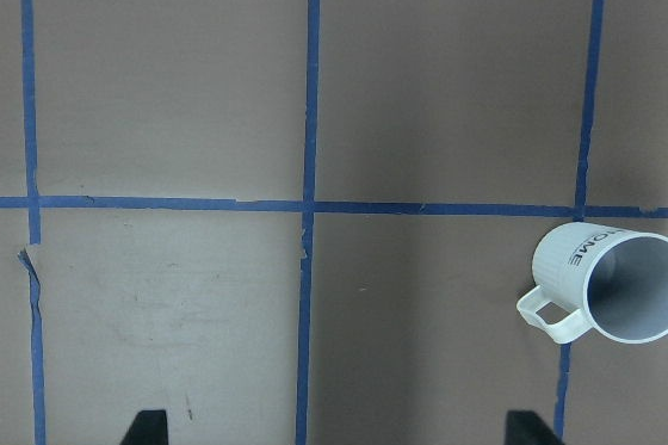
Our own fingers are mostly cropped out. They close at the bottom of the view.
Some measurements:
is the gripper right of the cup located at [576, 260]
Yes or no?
no
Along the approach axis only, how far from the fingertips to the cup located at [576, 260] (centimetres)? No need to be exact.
approximately 26 cm
